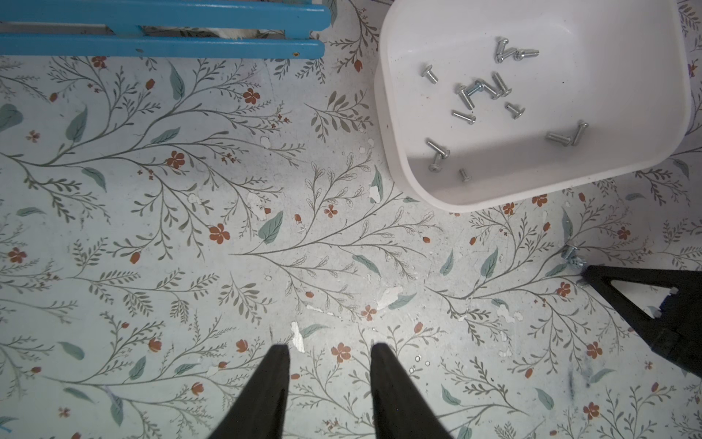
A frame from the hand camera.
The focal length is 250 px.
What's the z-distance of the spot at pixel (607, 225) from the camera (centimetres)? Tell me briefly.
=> Roughly 26.7 cm from the viewpoint.
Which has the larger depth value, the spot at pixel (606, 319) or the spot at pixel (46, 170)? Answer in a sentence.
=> The spot at pixel (606, 319) is deeper.
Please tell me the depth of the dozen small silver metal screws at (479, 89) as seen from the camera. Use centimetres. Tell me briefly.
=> Roughly 24.3 cm from the viewpoint.
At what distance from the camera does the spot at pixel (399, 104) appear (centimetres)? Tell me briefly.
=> Roughly 24.3 cm from the viewpoint.
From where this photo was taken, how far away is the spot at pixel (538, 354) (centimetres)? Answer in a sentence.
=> That's 26.4 cm.
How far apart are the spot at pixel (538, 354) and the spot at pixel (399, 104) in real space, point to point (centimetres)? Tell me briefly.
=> Around 29.0 cm, point to point.
